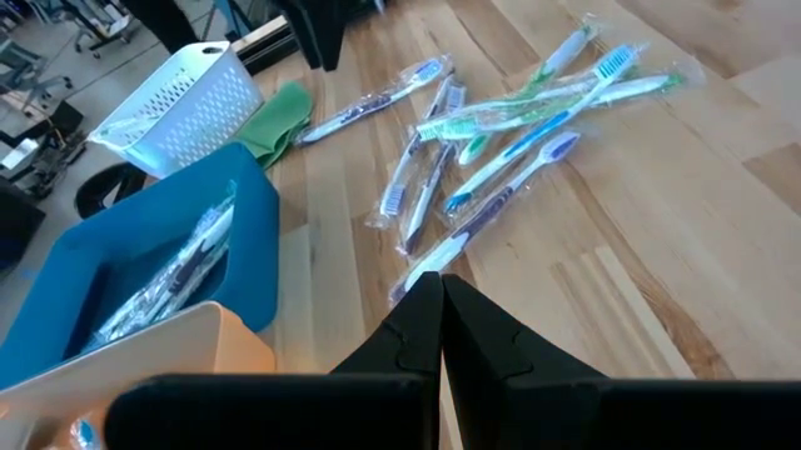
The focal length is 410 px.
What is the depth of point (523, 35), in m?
0.42
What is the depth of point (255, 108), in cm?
57.0
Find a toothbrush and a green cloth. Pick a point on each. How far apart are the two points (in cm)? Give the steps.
Toothbrush: pixel (446, 251), depth ~ 29.2 cm
Green cloth: pixel (277, 123), depth ~ 50.5 cm
Difference in the image plane ~ 24.0 cm
Depth difference = 50.5 - 29.2 = 21.3 cm
Total distance = sqrt(difference in the image plane**2 + depth difference**2) = sqrt(24.0**2 + 21.3**2) = 32.1 cm
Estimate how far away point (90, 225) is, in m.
0.44
